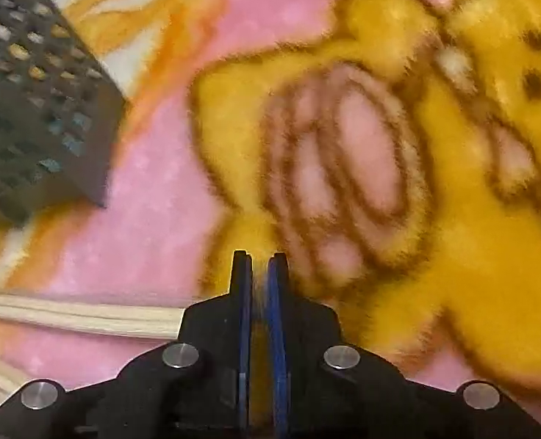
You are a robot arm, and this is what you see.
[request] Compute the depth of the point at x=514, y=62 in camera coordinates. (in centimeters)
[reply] 14.0
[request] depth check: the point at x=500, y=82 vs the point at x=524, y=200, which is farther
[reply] point at x=500, y=82
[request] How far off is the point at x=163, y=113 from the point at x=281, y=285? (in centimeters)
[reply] 12.3
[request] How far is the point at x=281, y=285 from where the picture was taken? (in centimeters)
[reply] 11.1
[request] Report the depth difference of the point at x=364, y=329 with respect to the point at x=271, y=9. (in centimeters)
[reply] -8.7
